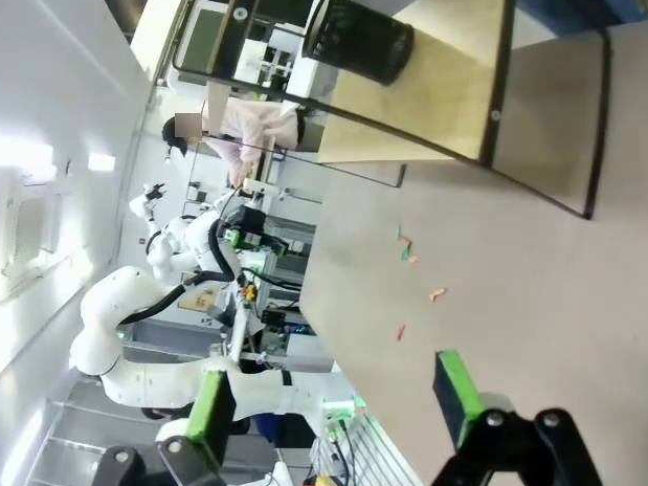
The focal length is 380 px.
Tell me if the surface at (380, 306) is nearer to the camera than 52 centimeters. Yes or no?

no

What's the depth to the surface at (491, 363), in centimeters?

approximately 38.7 centimeters

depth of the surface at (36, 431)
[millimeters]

approximately 2662 millimeters

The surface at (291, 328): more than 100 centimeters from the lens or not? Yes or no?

yes

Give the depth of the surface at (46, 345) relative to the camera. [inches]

approximately 119.5 inches

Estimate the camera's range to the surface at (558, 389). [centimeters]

approximately 29.3 centimeters

